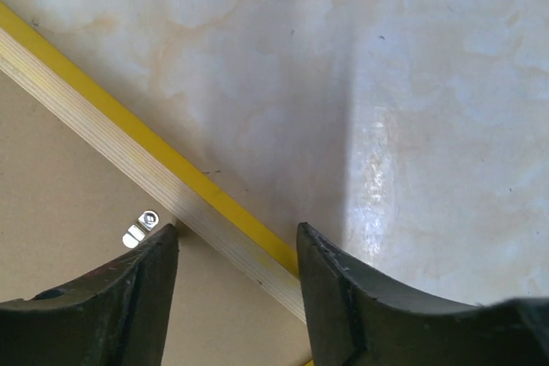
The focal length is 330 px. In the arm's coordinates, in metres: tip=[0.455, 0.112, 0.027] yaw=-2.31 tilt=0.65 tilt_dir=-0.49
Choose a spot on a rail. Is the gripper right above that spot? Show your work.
Rail: pixel (98, 130)
Spot straight below the gripper: (237, 230)
Gap right in the image ≈ -0.058 m
Gap up in the image ≈ 0.044 m
Image right, in the arm's axes = (cos(yaw), sin(yaw)) = (cos(-2.31), sin(-2.31)) = (-0.674, -0.739)
Image up, in the arm's axes = (-sin(yaw), cos(yaw)) = (0.739, -0.674)
Move = gap right × image right + gap up × image up = -0.058 × (-0.674, -0.739) + 0.044 × (0.739, -0.674) = (0.072, 0.013) m
Target = tip + move = (0.455, 0.112) + (0.072, 0.013) = (0.527, 0.125) m
Length of the move = √(0.072² + 0.013²) = 0.073 m
Lined up (within 0.02 m)? 0.073 ≥ 0.02, so no
